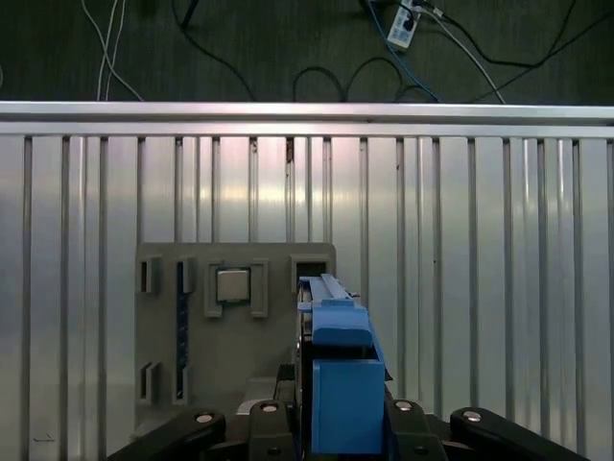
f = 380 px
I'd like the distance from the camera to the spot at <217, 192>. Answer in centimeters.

The depth is 41.2 centimeters.

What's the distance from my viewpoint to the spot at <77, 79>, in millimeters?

1249 millimeters.

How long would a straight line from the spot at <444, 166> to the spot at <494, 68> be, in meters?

My estimate is 1.123 meters.

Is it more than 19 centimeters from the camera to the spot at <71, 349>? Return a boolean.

true

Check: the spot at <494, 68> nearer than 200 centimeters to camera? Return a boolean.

true

